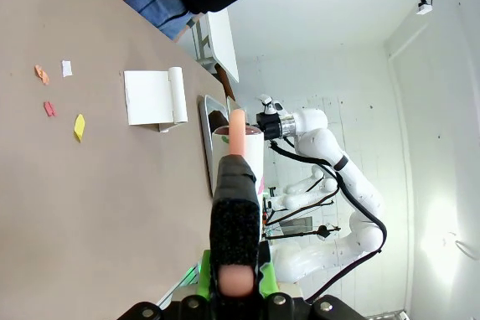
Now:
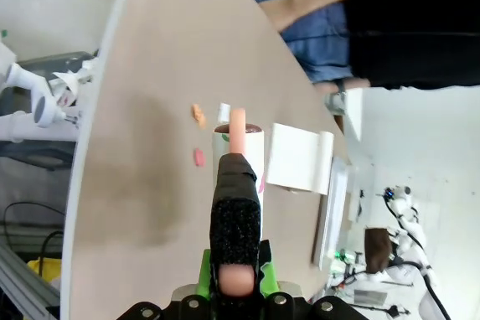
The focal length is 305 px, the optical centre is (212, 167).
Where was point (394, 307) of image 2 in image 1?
[323, 226]
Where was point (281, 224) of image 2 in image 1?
[159, 163]
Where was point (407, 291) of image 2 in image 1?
[331, 209]
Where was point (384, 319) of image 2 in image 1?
[317, 240]
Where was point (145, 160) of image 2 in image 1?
[0, 118]
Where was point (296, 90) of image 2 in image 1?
[144, 39]
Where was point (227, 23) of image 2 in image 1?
out of view
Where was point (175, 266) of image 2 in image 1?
[54, 208]
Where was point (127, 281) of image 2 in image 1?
[12, 225]
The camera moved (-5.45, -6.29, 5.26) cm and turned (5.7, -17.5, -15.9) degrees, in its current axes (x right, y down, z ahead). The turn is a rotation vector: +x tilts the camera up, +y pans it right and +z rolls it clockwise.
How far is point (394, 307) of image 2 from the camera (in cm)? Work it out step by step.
Match in image 1: (323, 226)
Lens distortion: too large to triangulate
Estimated depth ~ 213.1 cm
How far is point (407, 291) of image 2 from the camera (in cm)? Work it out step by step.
Match in image 1: (331, 209)
Lens distortion: too large to triangulate
Estimated depth ~ 285.6 cm
